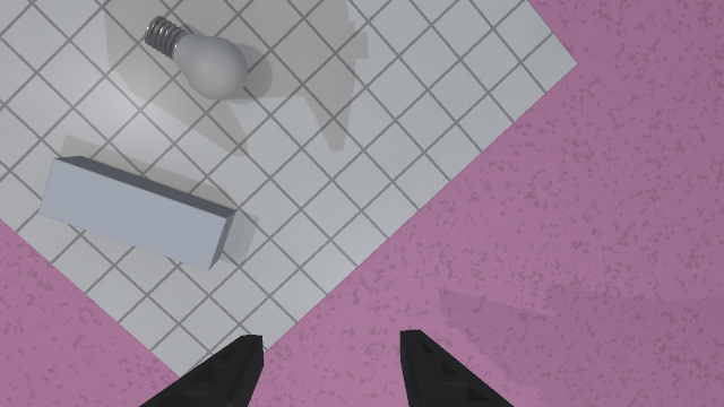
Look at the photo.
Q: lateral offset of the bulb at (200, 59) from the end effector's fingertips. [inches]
That's 2.7 inches left.

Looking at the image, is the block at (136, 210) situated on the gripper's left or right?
Left for the block at (136, 210).

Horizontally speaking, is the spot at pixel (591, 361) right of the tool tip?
Yep.

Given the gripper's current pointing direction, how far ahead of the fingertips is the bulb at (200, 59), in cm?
Around 9.8 centimeters forward.

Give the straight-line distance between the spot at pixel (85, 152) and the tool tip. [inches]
The gap is 7.9 inches.

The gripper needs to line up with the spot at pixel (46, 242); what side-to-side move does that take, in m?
From here, 0.173 meters left.

